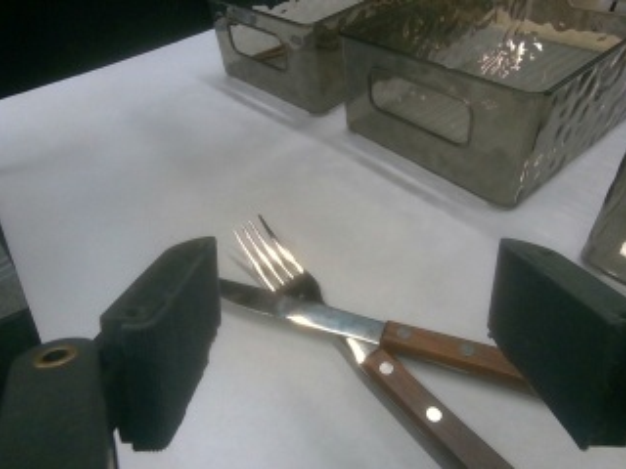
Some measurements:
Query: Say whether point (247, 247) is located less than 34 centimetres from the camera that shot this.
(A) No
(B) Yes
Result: (B)
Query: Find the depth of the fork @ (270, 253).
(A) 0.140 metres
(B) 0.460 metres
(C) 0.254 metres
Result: (C)
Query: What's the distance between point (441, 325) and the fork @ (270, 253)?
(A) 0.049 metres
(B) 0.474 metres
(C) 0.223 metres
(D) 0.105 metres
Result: (D)
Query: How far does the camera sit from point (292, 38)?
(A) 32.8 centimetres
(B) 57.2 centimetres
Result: (A)
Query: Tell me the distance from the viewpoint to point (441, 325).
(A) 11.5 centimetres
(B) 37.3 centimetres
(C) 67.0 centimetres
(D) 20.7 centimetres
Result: (D)
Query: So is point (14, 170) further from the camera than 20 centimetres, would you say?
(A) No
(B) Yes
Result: (B)
